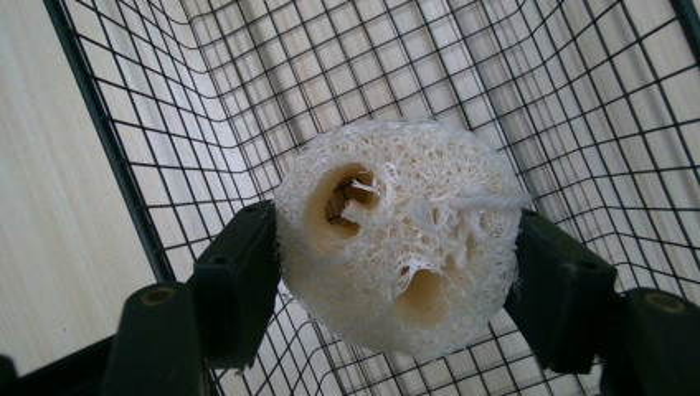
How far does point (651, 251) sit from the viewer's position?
6.09 inches

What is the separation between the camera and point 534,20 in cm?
15.7

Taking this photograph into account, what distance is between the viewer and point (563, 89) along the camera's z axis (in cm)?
15.6

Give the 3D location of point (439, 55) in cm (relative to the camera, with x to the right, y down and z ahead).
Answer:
(4.1, -6.4, 16.2)

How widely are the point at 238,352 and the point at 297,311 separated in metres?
0.106

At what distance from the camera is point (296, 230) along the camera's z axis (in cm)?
8.9

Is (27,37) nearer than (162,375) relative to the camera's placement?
No

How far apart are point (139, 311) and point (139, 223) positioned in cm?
4.3

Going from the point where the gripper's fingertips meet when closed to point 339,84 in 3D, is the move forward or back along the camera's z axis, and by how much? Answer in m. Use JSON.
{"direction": "forward", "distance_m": 0.056}

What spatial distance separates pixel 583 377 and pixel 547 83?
0.433 feet

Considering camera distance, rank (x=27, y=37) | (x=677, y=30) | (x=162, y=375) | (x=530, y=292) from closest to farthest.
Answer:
(x=162, y=375)
(x=530, y=292)
(x=677, y=30)
(x=27, y=37)

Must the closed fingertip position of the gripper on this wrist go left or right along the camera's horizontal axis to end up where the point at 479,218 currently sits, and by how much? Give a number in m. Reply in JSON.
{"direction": "right", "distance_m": 0.021}

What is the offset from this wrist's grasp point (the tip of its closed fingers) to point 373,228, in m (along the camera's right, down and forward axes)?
(-0.003, 0.000, -0.030)

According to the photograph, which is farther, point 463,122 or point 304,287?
point 463,122

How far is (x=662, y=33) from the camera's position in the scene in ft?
0.491

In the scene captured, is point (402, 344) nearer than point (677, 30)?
Yes

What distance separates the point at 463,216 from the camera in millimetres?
83

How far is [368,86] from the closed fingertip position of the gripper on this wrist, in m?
0.079

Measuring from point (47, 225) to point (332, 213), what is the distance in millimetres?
183

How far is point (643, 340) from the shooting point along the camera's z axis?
0.180ft

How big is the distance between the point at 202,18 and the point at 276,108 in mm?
58

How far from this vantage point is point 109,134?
0.316 ft

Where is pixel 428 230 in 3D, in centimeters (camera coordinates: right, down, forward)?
(1.8, 0.7, 8.2)

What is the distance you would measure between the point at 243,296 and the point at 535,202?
13.8 centimetres

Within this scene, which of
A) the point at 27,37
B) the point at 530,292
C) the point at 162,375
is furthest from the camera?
the point at 27,37

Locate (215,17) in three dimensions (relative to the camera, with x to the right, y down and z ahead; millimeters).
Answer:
(-65, -88, 174)

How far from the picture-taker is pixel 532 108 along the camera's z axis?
158 mm
